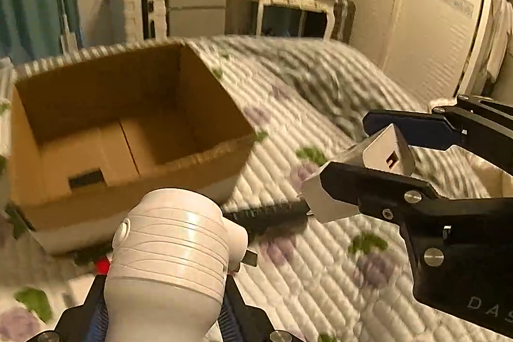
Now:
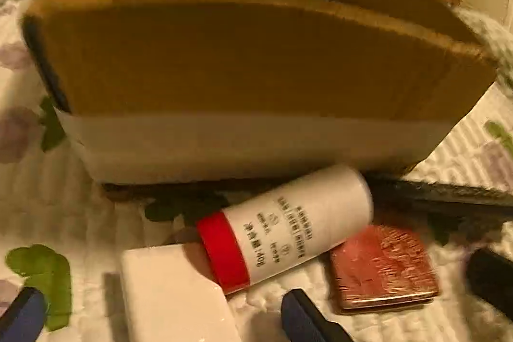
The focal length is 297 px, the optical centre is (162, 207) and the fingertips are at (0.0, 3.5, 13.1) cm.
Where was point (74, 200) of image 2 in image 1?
[38, 262]
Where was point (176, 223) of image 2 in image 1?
[90, 265]
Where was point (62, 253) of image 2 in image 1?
[40, 289]
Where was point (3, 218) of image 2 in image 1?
[5, 278]
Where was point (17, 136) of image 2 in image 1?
out of view
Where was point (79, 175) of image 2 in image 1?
[37, 248]
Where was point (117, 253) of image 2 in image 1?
[65, 283]
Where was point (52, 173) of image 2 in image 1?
[23, 250]
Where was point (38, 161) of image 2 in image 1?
[14, 245]
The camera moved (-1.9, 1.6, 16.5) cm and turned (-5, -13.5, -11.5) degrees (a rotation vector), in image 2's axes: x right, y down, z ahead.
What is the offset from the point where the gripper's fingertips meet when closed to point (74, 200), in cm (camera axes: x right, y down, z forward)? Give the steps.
Same point in image 1: (38, 262)
Lens distortion: too large to triangulate
Estimated depth: about 15.7 cm
Right of the camera: about -4.8 cm
Down from the camera: about -0.4 cm
From the fingertips = (right, down, depth) - fingertips = (-4.8, -0.4, 15.7) - (0.0, 3.5, 13.1) = (-4.8, -3.9, 2.6) cm
Would the fingertips close on that exact spot? no
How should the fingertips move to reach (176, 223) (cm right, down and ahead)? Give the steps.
Same point in image 1: (90, 265)
Lens distortion: too large to triangulate
Estimated depth: about 15.2 cm
Right of the camera = (x - centre x) * depth / focal length = (176 - 162) * 15.2 / 297 = 0.7 cm
Down from the camera = (y - centre y) * depth / focal length = (223 - 207) * 15.2 / 297 = 0.8 cm
From the fingertips = (right, down, depth) - fingertips = (0.7, 0.8, 15.2) - (0.0, 3.5, 13.1) = (0.7, -2.7, 2.1) cm
Would the fingertips close on that exact spot? no
